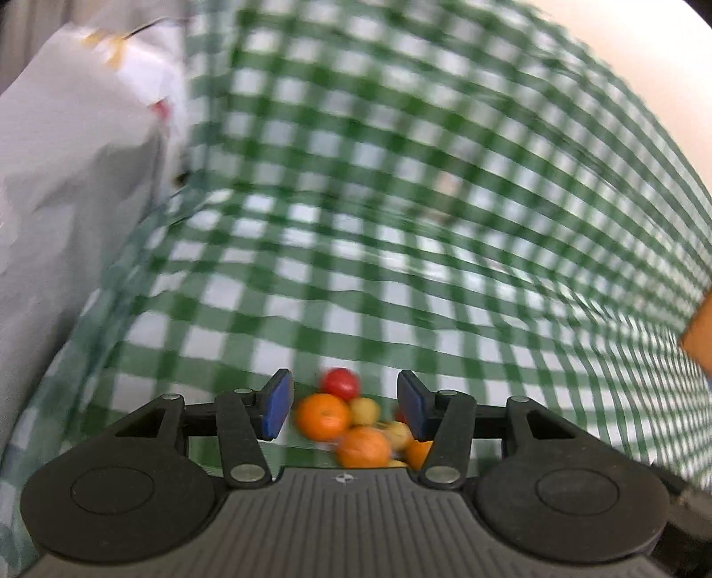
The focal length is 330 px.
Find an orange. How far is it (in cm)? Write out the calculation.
Pixel: (322, 416)
Endpoints: (302, 401), (342, 433)
Size in the image = √((342 - 302)² + (433 - 401)²) = 51 px
True size ≈ 3.9 cm
Distance from the camera = focal length × true size / size in the image = 330 × 3.9 / 51 = 25.2 cm
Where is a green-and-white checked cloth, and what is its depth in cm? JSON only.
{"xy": [428, 187], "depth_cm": 45.0}
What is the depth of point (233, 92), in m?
0.341
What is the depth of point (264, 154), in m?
0.400
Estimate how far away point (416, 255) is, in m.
0.444
